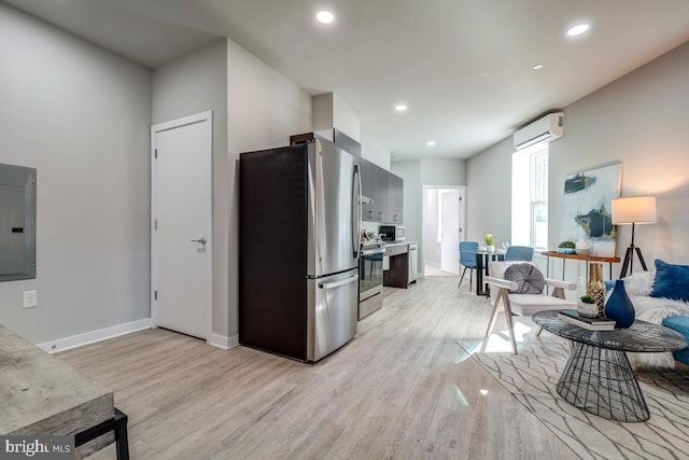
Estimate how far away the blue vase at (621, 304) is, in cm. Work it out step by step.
Edges: (615, 281), (632, 324)
True size ≈ 29.5 cm
Size in the image = √((632 − 615)² + (324 − 281)²) = 46 px
Focal length ≈ 310 px
Depth = focal length × true size ÷ size in the image = 310 × 29.5 ÷ 46 = 198.8 cm
